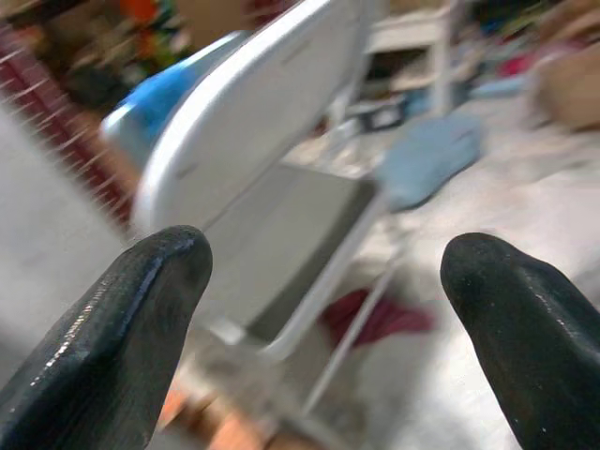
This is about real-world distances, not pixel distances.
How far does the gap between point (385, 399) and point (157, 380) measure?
0.854 metres

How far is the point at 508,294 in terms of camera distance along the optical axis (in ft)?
0.249

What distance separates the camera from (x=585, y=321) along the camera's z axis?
6.2 cm

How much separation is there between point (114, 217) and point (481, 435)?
33.41 inches

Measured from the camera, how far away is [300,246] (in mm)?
625

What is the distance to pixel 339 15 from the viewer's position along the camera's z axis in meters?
0.439

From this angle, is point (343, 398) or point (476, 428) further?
point (343, 398)

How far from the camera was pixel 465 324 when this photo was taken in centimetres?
9.3

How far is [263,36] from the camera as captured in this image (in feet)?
1.118

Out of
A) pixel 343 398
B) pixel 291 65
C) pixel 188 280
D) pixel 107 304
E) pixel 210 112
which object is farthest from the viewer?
pixel 343 398

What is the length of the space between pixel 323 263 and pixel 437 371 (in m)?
0.436

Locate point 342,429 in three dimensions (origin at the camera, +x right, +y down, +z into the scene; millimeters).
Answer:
(86, 437, 814)

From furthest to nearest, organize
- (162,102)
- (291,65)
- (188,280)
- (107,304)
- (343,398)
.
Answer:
(343,398) → (162,102) → (291,65) → (188,280) → (107,304)

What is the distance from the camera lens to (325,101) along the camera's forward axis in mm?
566

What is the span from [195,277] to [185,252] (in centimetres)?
1.0

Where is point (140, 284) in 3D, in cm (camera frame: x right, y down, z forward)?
(-2.8, 1.1, 6.7)

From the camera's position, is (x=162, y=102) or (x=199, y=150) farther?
(x=162, y=102)

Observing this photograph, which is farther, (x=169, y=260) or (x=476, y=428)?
(x=476, y=428)

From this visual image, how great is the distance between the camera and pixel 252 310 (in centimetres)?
55.3

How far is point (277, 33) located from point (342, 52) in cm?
20.0

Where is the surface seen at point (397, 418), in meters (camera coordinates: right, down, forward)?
(0.198, 0.405, 0.798)

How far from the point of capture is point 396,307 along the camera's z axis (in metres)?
0.948
